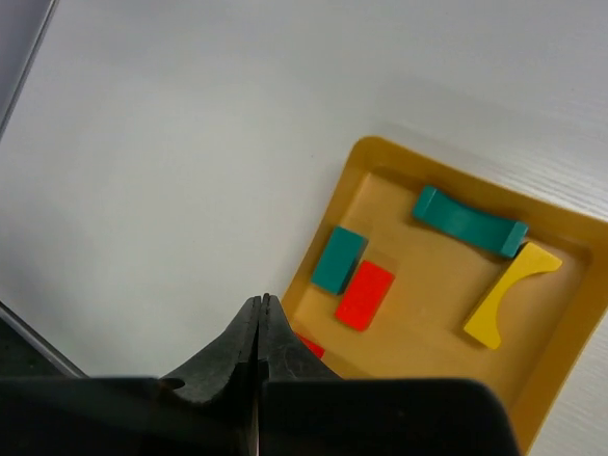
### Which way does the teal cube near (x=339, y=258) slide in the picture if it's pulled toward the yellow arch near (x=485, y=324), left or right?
right

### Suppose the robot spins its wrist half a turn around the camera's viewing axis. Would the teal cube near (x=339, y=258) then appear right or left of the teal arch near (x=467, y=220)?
right

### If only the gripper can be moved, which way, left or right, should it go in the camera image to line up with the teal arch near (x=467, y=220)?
right

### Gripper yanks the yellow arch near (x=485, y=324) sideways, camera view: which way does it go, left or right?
left

